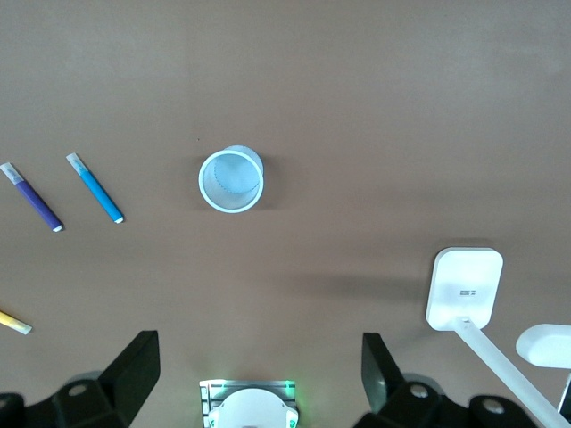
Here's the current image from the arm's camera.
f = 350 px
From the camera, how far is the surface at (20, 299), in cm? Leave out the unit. 64.5
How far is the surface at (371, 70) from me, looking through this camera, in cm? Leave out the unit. 53.1
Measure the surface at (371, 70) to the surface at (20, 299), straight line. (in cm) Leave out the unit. 74.8
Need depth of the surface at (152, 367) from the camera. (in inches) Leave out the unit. 5.6
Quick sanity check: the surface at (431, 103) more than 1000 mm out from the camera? nope
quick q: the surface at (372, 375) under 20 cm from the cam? yep
